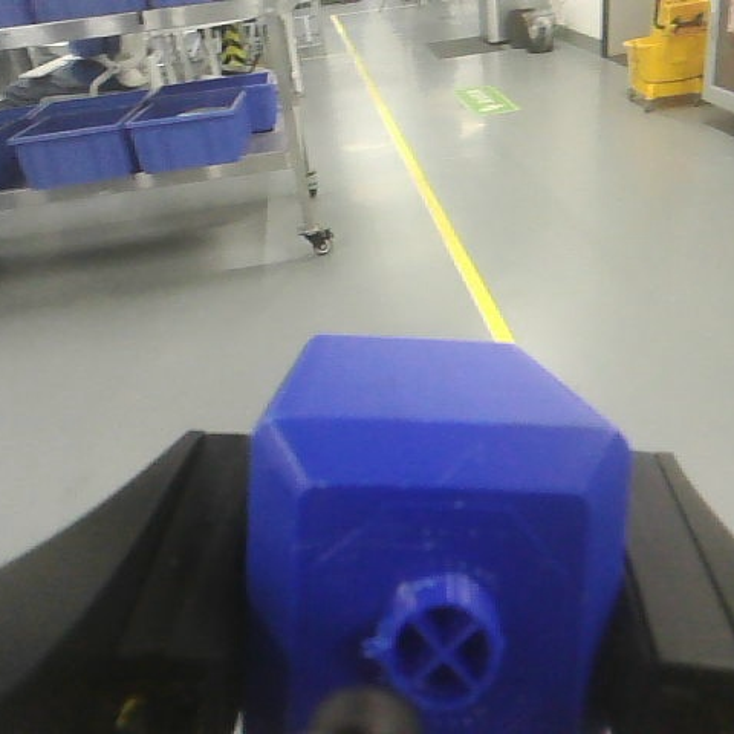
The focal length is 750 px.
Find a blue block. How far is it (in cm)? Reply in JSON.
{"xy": [438, 490], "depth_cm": 7.5}
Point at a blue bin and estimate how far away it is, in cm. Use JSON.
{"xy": [179, 130], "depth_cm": 241.0}
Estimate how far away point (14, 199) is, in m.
2.473
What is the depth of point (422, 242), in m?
2.663
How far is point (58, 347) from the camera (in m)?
2.302
